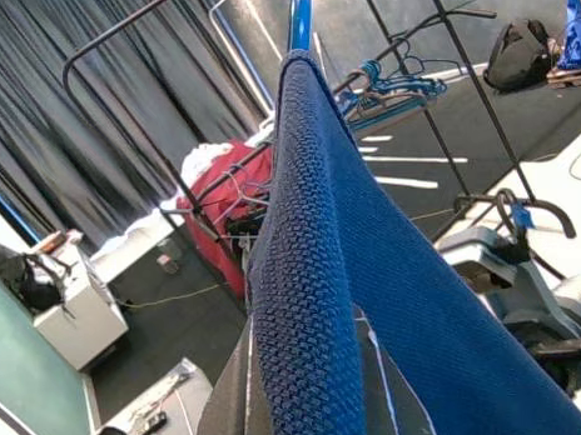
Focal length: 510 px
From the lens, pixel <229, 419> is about 7 centimeters away.
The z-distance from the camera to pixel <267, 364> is 7 centimeters.
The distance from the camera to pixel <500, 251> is 38 centimeters.
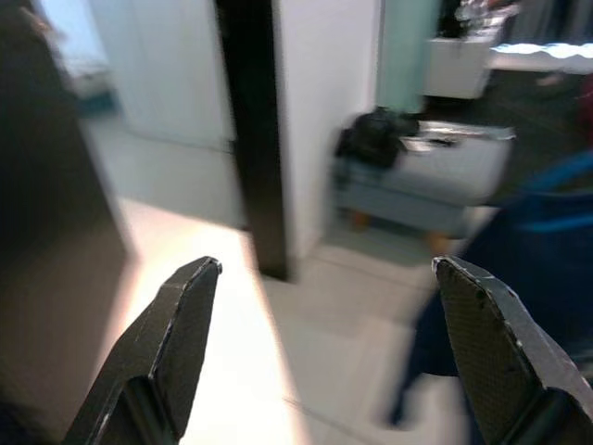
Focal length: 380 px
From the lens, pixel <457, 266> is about 10 centimeters away.
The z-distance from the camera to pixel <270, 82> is 94 centimeters.
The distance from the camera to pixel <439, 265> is 11 centimeters.
